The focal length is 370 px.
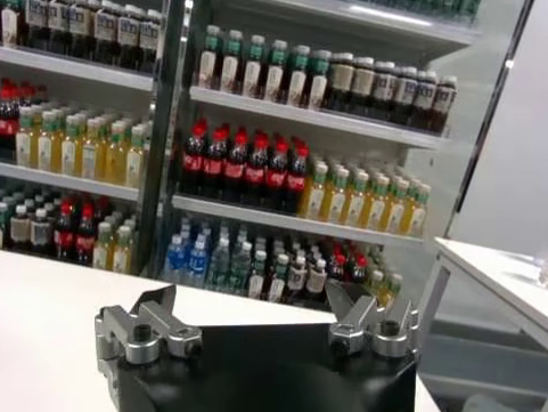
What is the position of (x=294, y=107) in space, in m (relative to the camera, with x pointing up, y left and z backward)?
(0.314, -0.063, -1.208)

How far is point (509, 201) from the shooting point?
6.503 feet

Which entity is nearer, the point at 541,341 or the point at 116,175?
the point at 541,341

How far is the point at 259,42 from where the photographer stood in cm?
119.0

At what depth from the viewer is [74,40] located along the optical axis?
112.0 cm

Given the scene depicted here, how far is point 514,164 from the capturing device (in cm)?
192.7

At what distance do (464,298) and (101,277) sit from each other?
7.021 feet

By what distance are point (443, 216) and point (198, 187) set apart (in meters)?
0.821

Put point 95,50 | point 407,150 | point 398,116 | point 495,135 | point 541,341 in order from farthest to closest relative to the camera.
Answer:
point 495,135
point 407,150
point 398,116
point 95,50
point 541,341

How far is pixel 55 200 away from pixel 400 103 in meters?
1.286

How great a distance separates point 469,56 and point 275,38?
2.254ft

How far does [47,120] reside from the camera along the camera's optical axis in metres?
1.149

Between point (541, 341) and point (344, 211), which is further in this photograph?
point (344, 211)

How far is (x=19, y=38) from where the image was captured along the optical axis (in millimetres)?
1099

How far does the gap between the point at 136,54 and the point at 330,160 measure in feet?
2.528

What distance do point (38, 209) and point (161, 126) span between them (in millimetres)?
555

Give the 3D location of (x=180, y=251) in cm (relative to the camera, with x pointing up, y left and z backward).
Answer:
(-16.0, 33.0, -128.8)

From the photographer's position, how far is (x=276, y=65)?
3.977ft

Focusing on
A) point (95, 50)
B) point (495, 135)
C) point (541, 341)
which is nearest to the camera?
point (541, 341)

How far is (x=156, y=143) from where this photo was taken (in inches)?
43.20

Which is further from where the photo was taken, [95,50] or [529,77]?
[529,77]

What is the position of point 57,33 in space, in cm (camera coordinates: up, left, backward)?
(53.9, 67.8, -111.0)

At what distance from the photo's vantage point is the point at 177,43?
3.389ft
